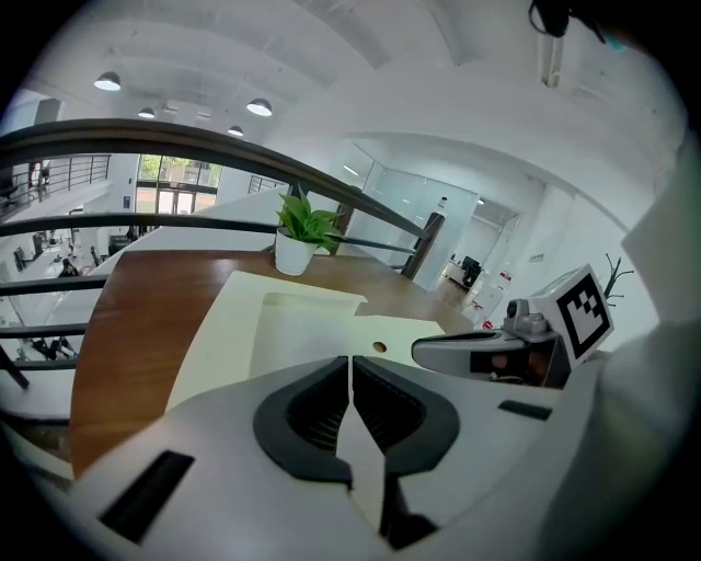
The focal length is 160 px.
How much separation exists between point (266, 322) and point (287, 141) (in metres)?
5.144

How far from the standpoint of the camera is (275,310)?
0.860 ft

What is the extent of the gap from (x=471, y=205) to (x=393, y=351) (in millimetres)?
3805

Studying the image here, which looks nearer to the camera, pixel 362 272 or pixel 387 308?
pixel 387 308

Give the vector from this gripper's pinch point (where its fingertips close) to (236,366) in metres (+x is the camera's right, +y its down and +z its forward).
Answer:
(-0.104, 0.022, 0.006)

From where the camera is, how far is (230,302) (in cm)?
17.6

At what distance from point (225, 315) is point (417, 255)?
1737mm

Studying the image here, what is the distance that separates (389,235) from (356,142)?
7.498 ft

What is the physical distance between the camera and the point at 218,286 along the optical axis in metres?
0.271

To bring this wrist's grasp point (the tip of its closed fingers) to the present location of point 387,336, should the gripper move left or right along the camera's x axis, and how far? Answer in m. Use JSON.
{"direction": "right", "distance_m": 0.070}

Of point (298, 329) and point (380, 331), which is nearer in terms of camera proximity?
point (298, 329)

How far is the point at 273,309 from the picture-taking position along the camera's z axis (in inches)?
10.30

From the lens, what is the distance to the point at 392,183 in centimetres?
373.6

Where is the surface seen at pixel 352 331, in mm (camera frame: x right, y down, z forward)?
(7, 99, 301)

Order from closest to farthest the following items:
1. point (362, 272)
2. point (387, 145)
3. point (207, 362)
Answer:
point (207, 362), point (362, 272), point (387, 145)

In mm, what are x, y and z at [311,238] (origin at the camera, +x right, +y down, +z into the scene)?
(-84, -91, 365)

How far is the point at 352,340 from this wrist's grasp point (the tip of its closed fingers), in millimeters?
179

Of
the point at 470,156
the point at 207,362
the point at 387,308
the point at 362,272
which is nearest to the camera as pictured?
the point at 207,362

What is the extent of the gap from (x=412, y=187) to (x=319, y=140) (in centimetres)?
231.9

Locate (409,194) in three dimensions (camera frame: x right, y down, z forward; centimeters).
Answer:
(141.5, -197.0, 351.4)

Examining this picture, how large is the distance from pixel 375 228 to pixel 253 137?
4.635 meters

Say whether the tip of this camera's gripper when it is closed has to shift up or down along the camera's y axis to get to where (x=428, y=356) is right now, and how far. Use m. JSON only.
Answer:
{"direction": "down", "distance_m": 0.021}

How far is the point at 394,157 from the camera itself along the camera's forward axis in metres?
3.481

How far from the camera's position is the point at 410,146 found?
3050 millimetres

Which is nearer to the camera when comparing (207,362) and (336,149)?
(207,362)

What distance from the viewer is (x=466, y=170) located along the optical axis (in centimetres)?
253.7

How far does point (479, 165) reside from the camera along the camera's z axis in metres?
2.327
